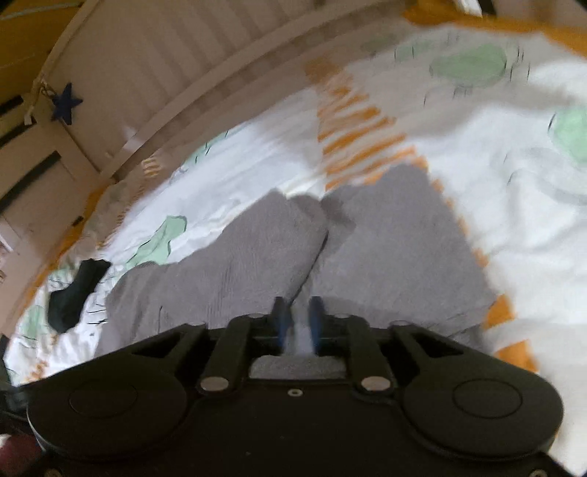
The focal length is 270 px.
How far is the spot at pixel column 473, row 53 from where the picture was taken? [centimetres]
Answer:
roughly 28.7 cm
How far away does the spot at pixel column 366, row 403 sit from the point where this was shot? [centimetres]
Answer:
roughly 5.1 cm
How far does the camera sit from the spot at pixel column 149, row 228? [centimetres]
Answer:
roughly 58.4 cm
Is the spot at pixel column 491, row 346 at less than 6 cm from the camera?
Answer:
no
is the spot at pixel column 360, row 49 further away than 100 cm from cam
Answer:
no
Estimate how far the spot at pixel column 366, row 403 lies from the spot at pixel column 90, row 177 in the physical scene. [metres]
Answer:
roughly 1.653 m
